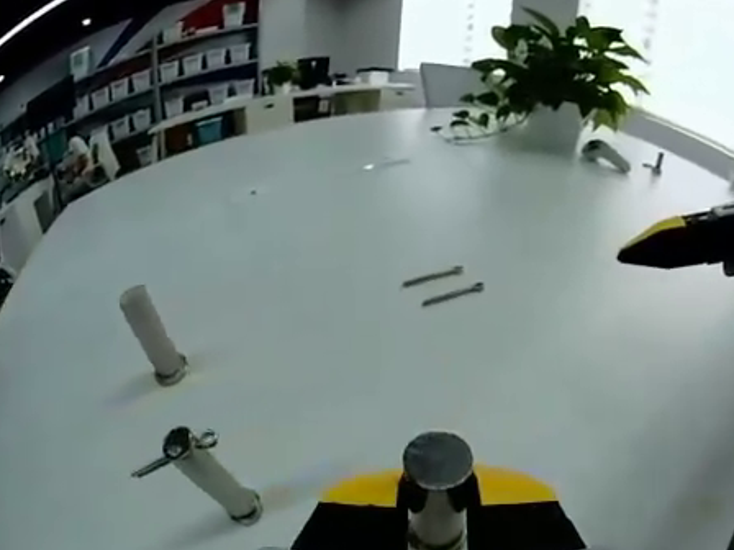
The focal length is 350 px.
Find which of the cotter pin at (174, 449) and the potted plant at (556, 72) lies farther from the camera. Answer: The potted plant.
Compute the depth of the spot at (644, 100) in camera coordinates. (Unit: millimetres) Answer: Roughly 1484 mm.
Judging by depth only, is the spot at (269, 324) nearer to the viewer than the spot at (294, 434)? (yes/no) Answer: No.
